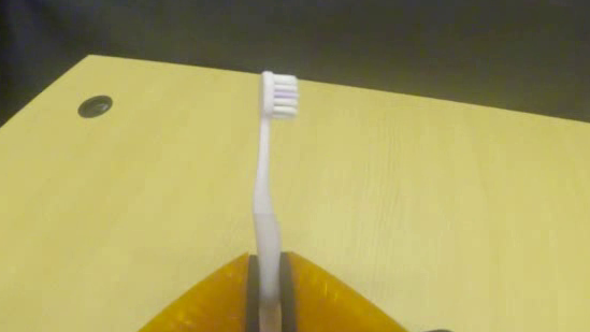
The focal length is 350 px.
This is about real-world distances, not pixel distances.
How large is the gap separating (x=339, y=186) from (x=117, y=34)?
1.756 ft

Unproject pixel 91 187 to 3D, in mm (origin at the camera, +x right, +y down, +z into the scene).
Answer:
(-224, 36, 338)

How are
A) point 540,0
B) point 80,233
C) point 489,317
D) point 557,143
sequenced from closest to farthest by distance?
point 489,317, point 80,233, point 540,0, point 557,143

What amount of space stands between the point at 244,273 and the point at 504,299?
0.271 meters

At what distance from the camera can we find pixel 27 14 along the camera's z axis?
49.8cm

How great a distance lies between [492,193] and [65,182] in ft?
1.621

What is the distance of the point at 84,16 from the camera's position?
1.735ft

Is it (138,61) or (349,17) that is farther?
(138,61)

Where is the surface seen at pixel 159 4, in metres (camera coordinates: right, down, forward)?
(-0.234, -0.310, 0.501)

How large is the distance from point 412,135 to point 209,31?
0.374 m

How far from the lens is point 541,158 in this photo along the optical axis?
1.289ft

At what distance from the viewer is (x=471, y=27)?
403mm

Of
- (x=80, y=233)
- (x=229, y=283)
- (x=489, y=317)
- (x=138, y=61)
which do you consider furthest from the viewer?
(x=138, y=61)

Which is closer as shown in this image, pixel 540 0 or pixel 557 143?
pixel 540 0

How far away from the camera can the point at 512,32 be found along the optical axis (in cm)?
38.7

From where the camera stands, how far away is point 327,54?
1.640ft

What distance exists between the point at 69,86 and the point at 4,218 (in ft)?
0.998

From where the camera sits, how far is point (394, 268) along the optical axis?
29.9cm

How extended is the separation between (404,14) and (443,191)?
27.6cm

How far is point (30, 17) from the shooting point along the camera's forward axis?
19.86 inches

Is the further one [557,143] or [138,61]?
[138,61]

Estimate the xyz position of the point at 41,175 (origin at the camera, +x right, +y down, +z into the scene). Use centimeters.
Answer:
(-30.5, 2.8, 34.0)

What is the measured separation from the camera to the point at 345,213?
34.5 centimetres
